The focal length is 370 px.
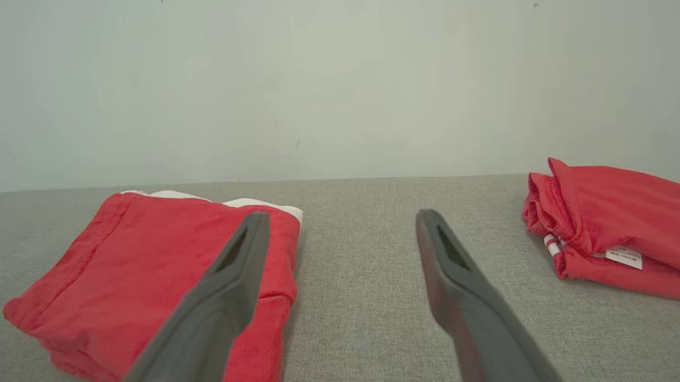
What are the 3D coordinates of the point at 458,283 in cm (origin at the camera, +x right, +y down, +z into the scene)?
(2.5, 2.0, 7.9)

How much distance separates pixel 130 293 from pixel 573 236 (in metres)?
0.311

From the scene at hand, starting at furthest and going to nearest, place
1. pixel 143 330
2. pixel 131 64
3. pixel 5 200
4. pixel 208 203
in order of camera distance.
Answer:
pixel 131 64
pixel 5 200
pixel 208 203
pixel 143 330

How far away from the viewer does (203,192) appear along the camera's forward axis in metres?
0.460

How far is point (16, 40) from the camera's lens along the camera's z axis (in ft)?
2.038

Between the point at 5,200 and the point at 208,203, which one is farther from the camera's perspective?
the point at 5,200

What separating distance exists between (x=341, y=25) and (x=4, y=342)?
518mm

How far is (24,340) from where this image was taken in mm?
258

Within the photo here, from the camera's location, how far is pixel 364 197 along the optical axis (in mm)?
415

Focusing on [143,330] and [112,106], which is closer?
[143,330]

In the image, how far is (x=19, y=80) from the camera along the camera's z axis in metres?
0.653

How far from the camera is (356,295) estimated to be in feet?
0.890

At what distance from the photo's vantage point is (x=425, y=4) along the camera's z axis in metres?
0.525

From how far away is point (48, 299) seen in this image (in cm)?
22.5

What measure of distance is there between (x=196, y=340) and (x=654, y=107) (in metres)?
0.718

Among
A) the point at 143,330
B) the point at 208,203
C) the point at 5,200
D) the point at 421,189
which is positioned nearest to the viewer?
the point at 143,330

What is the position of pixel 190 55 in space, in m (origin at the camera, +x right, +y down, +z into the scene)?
(-0.242, -0.219, 0.597)

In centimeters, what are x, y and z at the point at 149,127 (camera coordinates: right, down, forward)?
(-33.8, -11.2, 66.2)

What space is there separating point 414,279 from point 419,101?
377 millimetres

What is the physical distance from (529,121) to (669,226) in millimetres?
334

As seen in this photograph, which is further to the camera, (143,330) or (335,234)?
(335,234)

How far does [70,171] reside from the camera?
2.365 ft

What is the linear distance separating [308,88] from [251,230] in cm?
53.2
